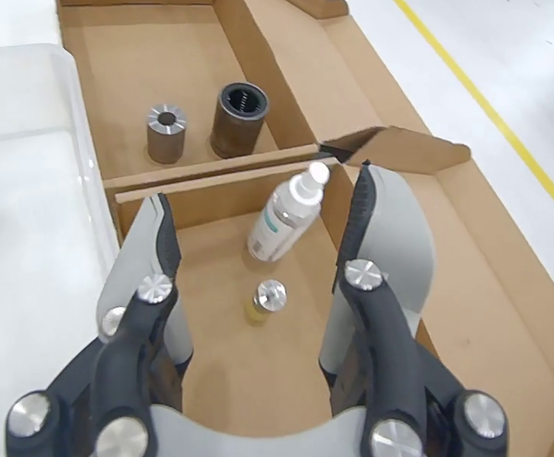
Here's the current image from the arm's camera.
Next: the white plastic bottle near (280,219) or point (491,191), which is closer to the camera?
The white plastic bottle near (280,219) sits closer.
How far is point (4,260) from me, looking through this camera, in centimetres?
About 30.6 cm.
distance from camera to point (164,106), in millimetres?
Roughly 350 mm from the viewpoint.
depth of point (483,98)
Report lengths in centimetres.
Roughly 178.5 cm.
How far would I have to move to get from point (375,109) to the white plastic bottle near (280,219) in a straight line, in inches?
It's about 13.2 in.
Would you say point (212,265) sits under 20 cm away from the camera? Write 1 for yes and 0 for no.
0
